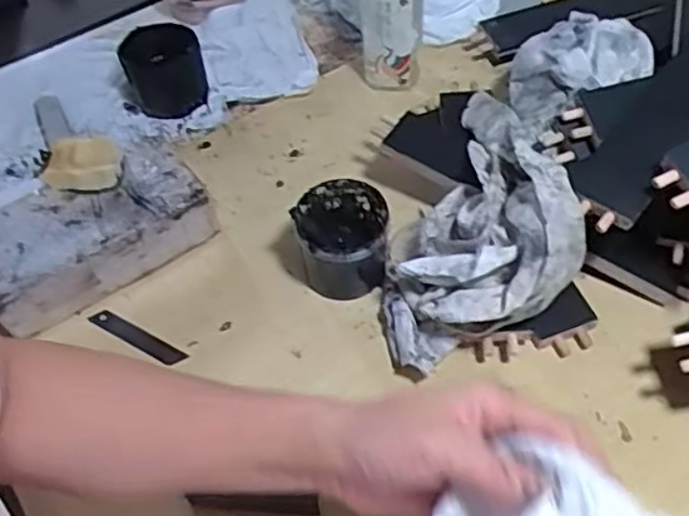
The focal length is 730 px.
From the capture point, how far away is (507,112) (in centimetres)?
65.3

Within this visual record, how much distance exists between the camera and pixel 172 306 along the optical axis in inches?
25.43

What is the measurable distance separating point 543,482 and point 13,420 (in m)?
0.270

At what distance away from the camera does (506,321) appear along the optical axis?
56.2cm

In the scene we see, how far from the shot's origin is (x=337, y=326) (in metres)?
0.623

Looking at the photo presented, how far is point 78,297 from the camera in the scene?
24.69 inches

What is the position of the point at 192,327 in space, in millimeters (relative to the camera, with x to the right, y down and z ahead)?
(-132, 60, 633)

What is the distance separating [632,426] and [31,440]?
0.428 metres

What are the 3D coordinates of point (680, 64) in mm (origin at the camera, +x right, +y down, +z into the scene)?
(292, -168, 632)

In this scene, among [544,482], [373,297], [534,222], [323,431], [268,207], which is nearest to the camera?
[544,482]

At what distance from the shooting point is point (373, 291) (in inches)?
25.03

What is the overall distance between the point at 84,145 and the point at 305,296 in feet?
0.750

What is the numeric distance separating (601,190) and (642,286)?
0.364ft

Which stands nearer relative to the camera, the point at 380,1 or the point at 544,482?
the point at 544,482

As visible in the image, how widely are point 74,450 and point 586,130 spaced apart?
0.465m

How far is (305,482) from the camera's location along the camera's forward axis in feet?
1.247

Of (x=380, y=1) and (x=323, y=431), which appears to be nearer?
(x=323, y=431)

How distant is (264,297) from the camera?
0.645 m

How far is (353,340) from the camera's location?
61.4cm

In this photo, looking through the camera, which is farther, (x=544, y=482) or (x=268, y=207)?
(x=268, y=207)

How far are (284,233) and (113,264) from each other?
6.02 inches

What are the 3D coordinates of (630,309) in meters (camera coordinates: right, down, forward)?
(0.247, 0.045, 0.627)

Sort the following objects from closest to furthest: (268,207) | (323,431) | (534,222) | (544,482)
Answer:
1. (544,482)
2. (323,431)
3. (534,222)
4. (268,207)
